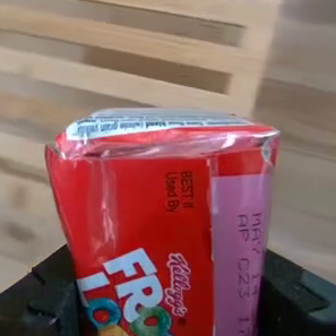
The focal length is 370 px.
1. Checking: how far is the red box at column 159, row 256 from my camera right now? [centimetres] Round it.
7 cm
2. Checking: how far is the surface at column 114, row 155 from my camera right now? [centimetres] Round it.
7 cm
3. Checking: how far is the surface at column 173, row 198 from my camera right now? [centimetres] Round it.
7 cm
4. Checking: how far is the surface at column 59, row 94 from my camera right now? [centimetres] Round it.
23 cm
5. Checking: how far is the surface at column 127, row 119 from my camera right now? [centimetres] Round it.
8 cm
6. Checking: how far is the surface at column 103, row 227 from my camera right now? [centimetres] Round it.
7 cm
